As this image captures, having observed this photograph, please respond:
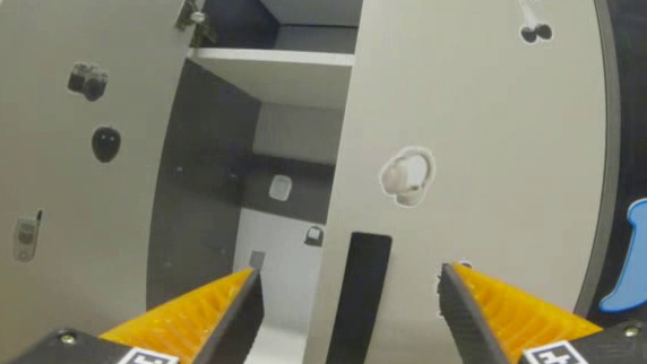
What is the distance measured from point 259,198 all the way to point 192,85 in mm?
308

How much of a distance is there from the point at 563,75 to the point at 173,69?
1.355 ft

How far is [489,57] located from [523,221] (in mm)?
167

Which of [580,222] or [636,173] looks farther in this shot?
[636,173]

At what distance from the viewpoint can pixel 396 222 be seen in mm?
291

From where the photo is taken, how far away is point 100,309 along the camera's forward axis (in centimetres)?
30.5

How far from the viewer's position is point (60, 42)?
210 mm

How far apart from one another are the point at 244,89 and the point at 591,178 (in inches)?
20.12

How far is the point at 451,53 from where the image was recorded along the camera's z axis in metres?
0.282

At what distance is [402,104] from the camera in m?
0.288

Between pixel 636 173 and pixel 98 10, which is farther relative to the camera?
pixel 636 173

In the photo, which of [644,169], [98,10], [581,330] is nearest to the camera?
[581,330]

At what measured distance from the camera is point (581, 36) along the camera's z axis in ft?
0.877

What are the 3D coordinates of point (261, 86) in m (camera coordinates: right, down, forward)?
(-0.096, -0.163, 0.532)

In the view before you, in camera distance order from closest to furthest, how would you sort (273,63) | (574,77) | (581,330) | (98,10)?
1. (581,330)
2. (98,10)
3. (574,77)
4. (273,63)

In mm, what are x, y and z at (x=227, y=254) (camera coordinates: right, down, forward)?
(-179, 160, 660)

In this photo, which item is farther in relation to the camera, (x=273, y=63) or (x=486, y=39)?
(x=273, y=63)

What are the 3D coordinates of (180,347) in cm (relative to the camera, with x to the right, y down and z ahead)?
(-4.5, 6.1, 9.9)

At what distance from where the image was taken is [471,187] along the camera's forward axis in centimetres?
28.4

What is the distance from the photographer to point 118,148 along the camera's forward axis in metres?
0.315

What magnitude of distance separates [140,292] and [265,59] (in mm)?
348

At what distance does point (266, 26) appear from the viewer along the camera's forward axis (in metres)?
0.586

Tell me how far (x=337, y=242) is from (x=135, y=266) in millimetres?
243
